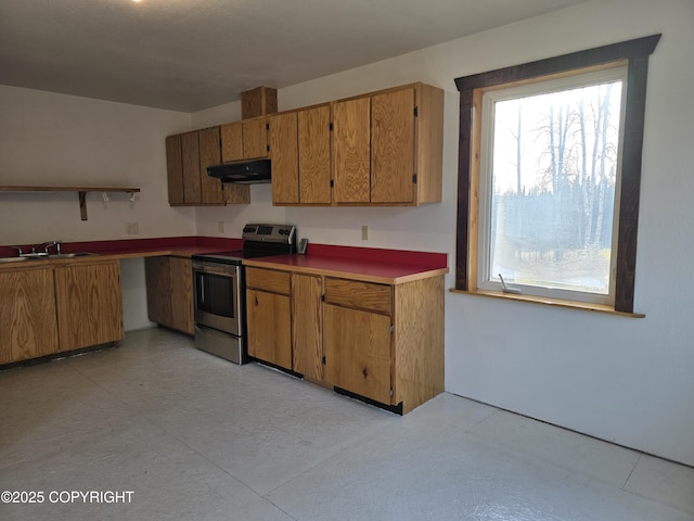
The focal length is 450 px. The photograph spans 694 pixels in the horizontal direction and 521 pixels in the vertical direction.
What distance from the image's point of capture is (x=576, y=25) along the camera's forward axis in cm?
243

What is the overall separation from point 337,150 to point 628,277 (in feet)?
6.42

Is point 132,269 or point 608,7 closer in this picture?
point 608,7

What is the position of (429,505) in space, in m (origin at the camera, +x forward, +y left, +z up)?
(1.99, -0.37, -1.08)

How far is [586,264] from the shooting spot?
256 centimetres

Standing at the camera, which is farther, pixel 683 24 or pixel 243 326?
pixel 243 326

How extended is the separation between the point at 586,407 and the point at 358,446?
130 centimetres

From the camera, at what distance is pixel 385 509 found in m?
1.97

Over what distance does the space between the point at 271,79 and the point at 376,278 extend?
210 cm

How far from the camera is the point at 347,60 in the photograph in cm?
331

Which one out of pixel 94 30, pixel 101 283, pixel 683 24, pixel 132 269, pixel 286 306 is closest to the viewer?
pixel 683 24

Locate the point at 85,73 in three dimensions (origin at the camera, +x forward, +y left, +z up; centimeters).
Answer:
(358, 207, 148)

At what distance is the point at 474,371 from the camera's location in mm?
3033

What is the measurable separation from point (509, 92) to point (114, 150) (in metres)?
3.83

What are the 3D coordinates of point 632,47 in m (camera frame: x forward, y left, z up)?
(2.25, -1.42, 1.06)

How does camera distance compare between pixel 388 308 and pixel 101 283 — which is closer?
pixel 388 308

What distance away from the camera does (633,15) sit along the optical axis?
226 centimetres

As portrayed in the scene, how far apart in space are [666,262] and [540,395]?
40.5 inches

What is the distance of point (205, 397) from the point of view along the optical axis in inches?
123

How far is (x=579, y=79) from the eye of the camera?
8.18 feet

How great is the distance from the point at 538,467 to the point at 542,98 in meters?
2.04

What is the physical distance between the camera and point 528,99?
8.92 feet

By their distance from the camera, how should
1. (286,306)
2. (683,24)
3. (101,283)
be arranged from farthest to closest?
(101,283), (286,306), (683,24)
